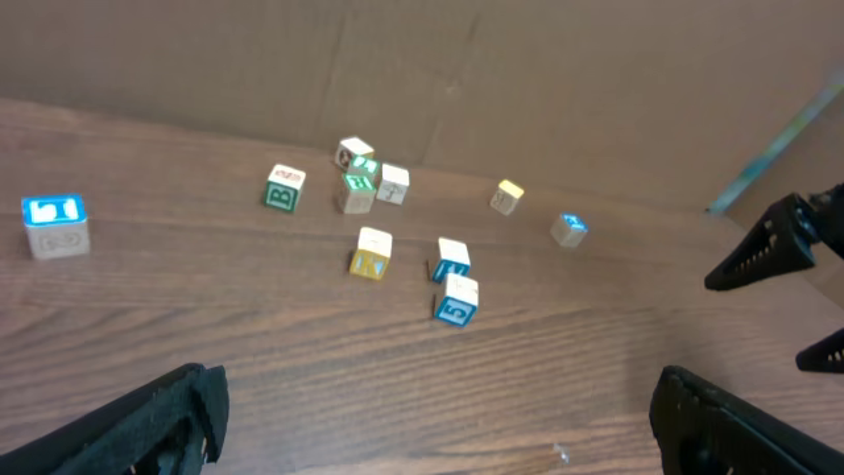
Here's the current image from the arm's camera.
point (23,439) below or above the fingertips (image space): Below.
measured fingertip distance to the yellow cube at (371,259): 28.1 centimeters.
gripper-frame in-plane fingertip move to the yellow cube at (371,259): Left: 4.5 centimeters; down: 10.8 centimeters.
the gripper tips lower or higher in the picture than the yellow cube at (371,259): Lower.
